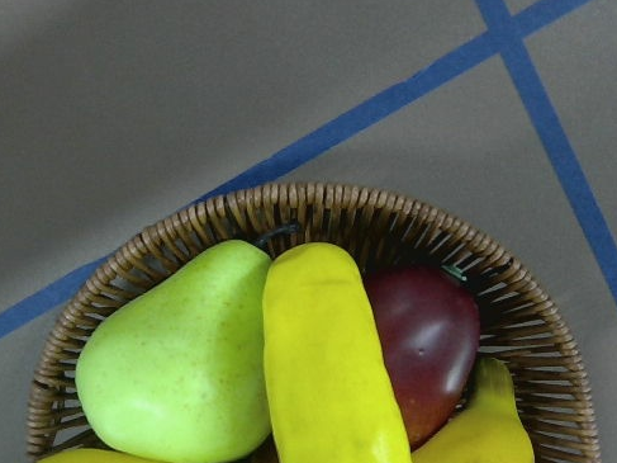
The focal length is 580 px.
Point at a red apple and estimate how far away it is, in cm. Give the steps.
Location: (430, 340)
Endpoints: (413, 266), (452, 416)
Apparent size = √((452 − 413)² + (416 − 266)²) = 155 px
True size ≈ 5.4 cm
Distance from the camera = focal length × true size / apparent size = 580 × 5.4 / 155 = 20.2 cm
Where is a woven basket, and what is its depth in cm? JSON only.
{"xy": [555, 353], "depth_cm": 22.8}
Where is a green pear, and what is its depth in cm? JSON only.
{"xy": [178, 367], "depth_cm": 18.3}
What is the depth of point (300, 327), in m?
0.156
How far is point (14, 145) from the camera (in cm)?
24.5
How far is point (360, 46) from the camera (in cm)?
22.7
